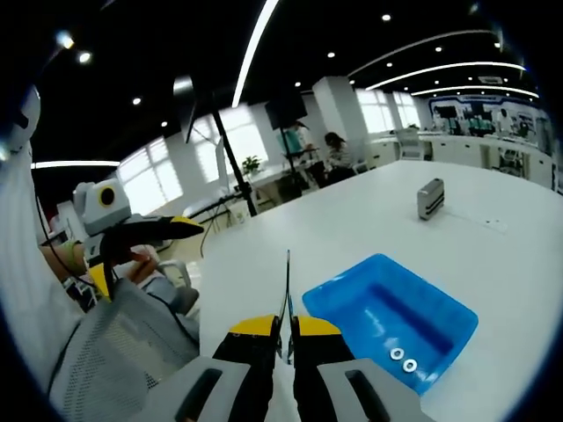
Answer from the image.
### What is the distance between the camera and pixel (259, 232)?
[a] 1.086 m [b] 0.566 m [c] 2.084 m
[b]

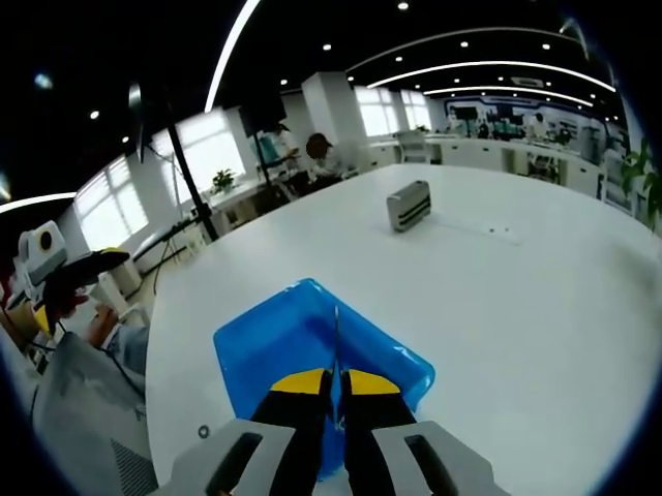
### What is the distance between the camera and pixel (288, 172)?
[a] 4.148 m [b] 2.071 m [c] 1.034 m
[b]

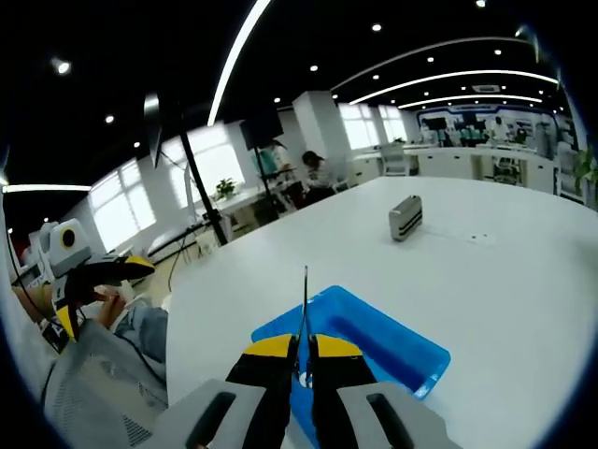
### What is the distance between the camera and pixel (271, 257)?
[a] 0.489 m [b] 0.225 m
[a]

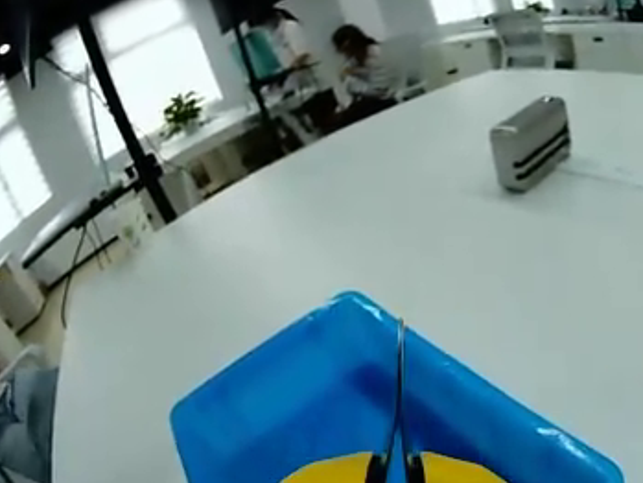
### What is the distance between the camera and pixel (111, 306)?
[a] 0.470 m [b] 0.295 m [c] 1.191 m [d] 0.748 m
[a]

